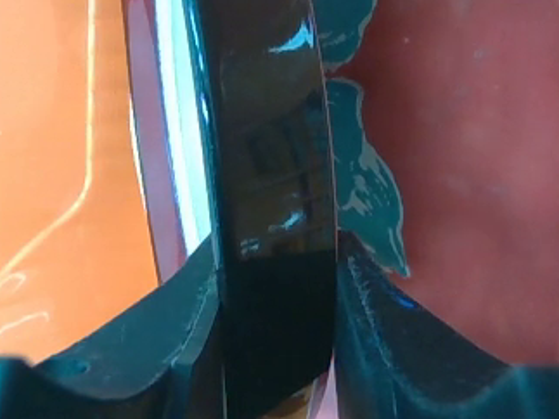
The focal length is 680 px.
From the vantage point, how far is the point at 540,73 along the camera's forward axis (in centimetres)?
16.6

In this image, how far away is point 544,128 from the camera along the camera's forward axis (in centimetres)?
16.9

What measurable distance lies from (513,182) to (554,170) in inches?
0.57

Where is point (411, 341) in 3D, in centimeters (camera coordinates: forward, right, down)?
(8.6, 1.7, 1.6)

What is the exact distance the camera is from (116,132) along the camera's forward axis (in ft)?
1.067

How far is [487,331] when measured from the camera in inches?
7.76

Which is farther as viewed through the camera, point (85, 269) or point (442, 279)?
point (85, 269)

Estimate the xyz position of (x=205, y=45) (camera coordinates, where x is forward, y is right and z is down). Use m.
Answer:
(0.094, -0.010, -0.023)

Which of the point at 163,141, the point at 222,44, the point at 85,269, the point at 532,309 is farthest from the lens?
the point at 85,269

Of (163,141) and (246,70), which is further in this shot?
(163,141)

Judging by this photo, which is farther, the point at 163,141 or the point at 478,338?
the point at 163,141

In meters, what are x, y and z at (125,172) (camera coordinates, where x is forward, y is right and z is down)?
(0.336, -0.076, -0.019)

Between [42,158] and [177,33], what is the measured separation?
112 mm

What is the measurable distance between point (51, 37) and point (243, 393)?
8.85 inches

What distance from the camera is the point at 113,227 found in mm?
343

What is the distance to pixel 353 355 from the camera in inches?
3.68

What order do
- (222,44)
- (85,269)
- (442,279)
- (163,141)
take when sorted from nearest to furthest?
(222,44) → (442,279) → (163,141) → (85,269)

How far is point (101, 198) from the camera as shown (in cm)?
33.3

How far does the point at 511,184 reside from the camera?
18.3 centimetres

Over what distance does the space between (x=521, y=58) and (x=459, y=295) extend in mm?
74

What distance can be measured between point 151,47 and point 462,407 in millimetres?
219

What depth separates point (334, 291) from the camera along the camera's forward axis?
0.116 meters

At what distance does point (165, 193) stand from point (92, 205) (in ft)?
0.278
